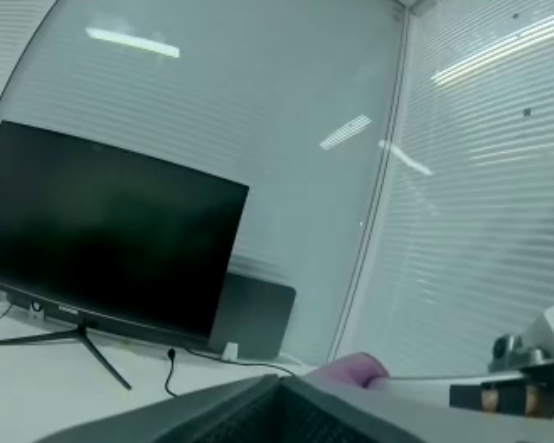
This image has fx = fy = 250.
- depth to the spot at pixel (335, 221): 82.5cm
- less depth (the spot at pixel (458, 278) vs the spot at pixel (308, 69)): the spot at pixel (458, 278)
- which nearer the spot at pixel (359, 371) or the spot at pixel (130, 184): the spot at pixel (359, 371)
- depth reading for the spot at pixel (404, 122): 87.4cm
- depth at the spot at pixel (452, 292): 52.7cm
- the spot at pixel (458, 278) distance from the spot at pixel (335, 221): 41.0cm
